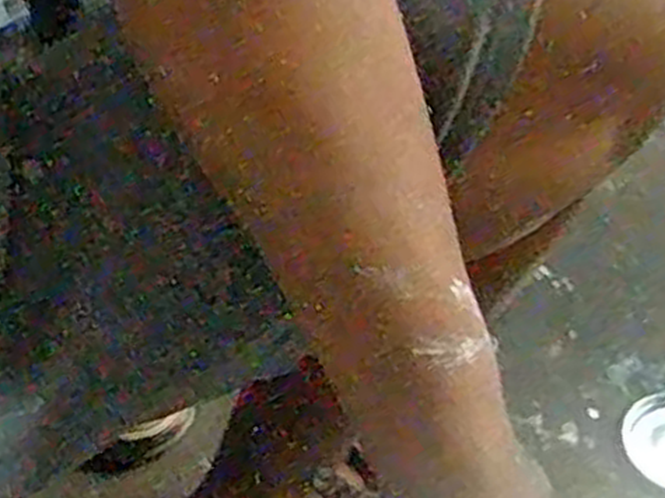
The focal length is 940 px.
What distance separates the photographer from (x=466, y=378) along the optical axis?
0.329 metres

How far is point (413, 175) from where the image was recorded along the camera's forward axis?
0.325 m

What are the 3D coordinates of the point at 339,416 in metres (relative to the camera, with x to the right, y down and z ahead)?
(0.003, 0.066, 0.365)

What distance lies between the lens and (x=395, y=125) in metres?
0.321

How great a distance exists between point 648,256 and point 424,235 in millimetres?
662

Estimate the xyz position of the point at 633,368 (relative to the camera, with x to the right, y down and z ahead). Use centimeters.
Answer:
(25.7, 10.4, 82.1)

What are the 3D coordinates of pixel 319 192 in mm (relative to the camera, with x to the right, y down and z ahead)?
(-5, -19, 326)

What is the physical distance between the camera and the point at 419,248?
327 millimetres

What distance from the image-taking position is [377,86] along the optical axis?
31.9 centimetres

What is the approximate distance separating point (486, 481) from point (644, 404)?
0.510 meters

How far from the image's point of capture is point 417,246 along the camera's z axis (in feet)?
1.072

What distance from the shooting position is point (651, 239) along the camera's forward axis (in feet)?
3.085

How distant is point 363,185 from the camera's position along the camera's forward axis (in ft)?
1.054

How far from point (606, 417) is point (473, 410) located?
1.659 ft

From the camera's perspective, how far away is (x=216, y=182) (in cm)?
34.1
